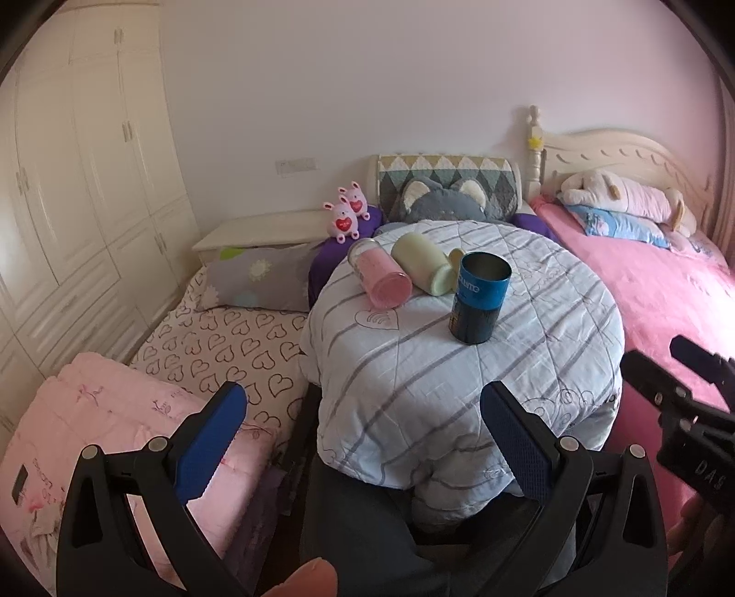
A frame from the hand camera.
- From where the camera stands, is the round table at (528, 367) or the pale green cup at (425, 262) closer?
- The round table
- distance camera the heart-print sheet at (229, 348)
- 103.7 centimetres
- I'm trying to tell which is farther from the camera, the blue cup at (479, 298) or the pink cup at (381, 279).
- The pink cup
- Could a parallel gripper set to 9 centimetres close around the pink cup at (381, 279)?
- Yes
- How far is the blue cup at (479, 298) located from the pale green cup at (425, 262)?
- 14.1 centimetres
